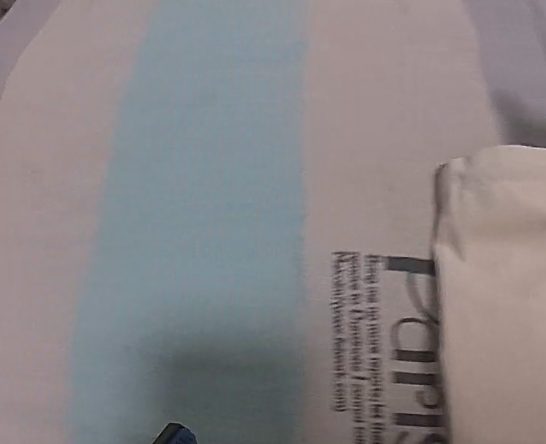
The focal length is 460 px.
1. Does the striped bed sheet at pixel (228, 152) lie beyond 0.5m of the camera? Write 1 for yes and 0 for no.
0
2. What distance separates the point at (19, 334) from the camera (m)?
0.246m.
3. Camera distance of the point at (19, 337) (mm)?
245mm.
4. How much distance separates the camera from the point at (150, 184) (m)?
0.285m.
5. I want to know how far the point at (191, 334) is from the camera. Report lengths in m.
0.235m.
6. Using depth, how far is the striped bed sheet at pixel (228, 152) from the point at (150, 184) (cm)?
5.2cm.
